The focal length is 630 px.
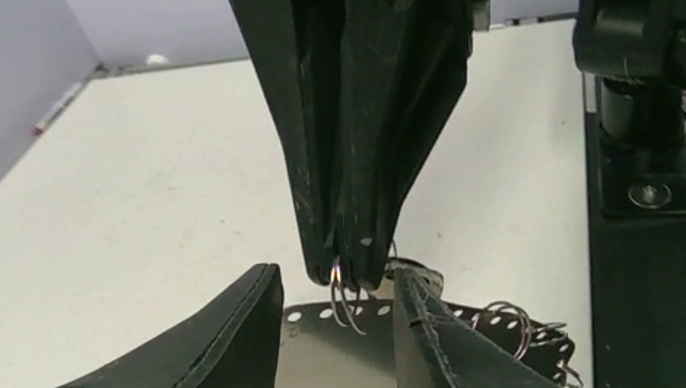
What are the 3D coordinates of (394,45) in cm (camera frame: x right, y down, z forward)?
(1.2, -3.4, 14.7)

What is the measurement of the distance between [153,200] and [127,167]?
9.2 cm

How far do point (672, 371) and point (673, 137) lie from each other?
21.2 cm

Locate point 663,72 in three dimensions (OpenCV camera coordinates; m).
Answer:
(0.227, -0.086, 0.441)

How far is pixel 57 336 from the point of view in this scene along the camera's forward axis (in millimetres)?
564

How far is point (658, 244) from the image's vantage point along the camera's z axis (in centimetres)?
45.7

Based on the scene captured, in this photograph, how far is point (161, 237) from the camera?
63.2cm

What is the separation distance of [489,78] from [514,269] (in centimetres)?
27.0

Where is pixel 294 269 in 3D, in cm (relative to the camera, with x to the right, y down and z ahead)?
(-4.2, 6.5, 54.7)

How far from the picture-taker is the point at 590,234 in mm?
482

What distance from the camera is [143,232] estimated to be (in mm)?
644

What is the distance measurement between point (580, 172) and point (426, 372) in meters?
0.49

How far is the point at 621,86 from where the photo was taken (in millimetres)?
488

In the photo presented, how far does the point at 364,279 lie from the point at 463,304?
318mm

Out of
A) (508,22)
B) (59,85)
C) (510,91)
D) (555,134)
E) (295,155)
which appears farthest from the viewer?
(59,85)

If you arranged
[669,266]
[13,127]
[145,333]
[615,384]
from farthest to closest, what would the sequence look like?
[13,127] > [145,333] > [669,266] > [615,384]

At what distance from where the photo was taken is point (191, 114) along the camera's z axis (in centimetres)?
79.7

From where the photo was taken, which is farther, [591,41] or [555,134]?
[555,134]

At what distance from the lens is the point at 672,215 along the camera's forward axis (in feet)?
1.54

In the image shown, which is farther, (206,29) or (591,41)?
(206,29)

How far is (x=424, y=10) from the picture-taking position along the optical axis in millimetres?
157

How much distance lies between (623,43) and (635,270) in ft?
0.53

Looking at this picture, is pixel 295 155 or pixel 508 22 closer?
pixel 295 155
